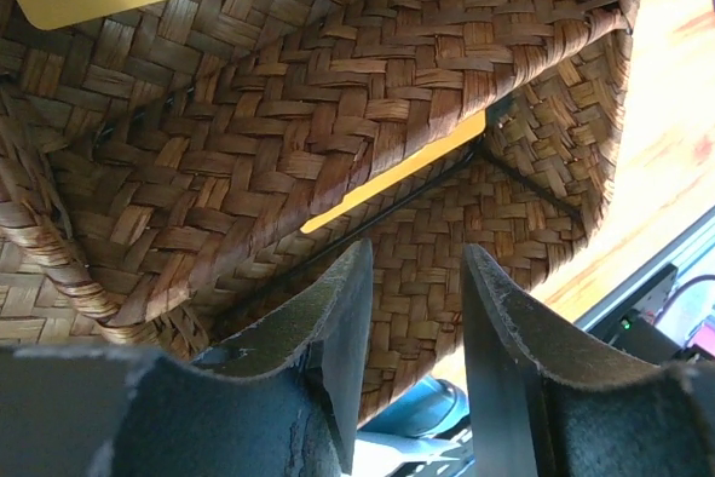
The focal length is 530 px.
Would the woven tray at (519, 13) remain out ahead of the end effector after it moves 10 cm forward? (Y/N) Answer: N
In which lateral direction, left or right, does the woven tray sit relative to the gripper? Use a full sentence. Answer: Compared with the jaws, the woven tray is off to the right.
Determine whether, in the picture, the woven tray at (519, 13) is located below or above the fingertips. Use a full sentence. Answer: The woven tray at (519, 13) appears above the fingertips in the picture.
